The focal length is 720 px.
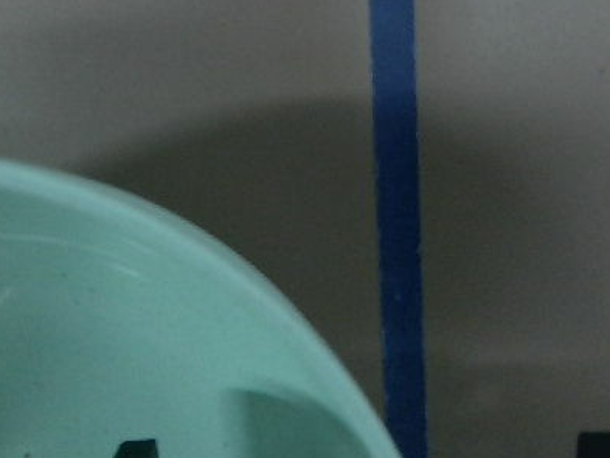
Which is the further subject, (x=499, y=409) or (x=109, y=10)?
(x=499, y=409)

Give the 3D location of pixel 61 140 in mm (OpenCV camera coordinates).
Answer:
(-55, -20, 161)

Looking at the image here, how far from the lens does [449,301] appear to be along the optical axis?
0.555 feet

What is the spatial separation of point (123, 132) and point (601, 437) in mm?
118

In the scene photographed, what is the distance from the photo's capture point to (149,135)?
0.526 ft

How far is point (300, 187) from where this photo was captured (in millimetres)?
164

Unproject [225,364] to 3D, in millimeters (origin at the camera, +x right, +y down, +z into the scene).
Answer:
(-18, 31, 165)

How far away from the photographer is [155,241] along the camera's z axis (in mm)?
162

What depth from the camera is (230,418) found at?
0.548 ft

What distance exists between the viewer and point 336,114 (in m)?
0.159

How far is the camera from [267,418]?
167mm

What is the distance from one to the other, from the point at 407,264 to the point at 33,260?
84mm

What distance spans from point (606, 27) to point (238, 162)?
0.086m

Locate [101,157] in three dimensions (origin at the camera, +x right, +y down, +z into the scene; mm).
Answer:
(-46, -16, 162)

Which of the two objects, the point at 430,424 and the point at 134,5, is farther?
the point at 430,424

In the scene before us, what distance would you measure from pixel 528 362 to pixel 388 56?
7.9 centimetres

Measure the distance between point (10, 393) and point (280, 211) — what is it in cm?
7.4

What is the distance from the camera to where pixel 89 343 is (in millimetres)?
164

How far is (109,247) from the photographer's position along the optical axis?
0.161 meters
